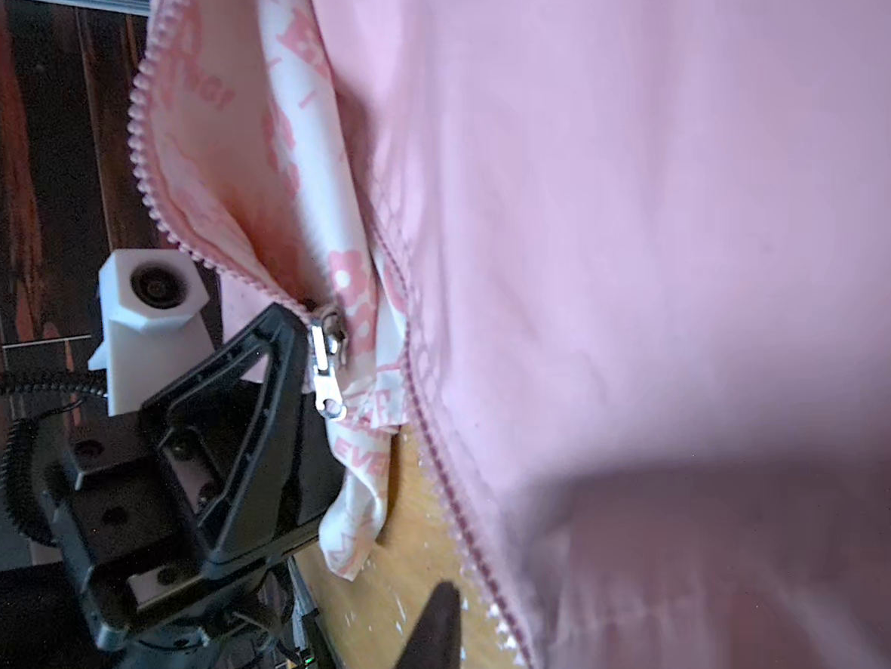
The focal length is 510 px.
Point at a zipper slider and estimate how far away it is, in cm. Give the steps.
Position in the image: (329, 337)
Edges: (327, 307), (328, 419)
Span in pixels = √((328 − 327)² + (419 − 307)²) = 112 px
Real span ≈ 3.2 cm
Distance from the camera = focal length × real span ÷ span in pixels = 510 × 3.2 ÷ 112 = 14.6 cm
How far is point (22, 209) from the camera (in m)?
0.615
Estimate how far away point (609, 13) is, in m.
0.052
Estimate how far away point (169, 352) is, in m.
0.173
